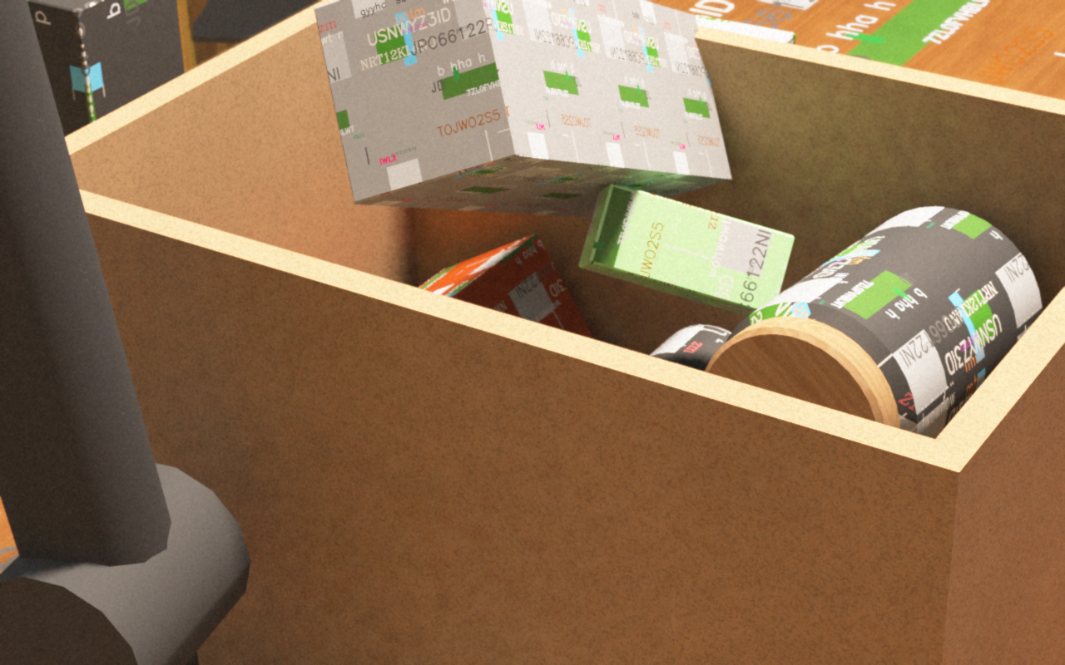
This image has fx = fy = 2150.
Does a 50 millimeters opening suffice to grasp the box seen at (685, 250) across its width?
yes
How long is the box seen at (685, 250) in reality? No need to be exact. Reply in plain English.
Estimated 76 millimeters.
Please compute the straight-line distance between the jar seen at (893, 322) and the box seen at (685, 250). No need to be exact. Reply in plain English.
Looks like 93 millimeters.
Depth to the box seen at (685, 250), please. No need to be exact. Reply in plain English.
814 millimeters or so.
